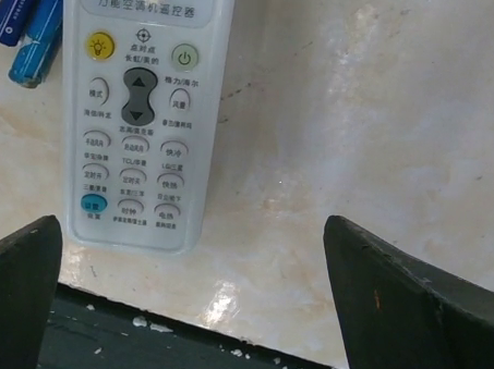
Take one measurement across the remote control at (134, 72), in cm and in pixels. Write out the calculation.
True size ~ 4.8 cm
Edge pixels: (63, 71), (222, 74)
Size in the image = sqrt((222 - 63)**2 + (74 - 71)**2) = 159 px
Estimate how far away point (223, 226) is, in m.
0.19
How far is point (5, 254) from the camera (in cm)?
10.7
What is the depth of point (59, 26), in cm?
15.3
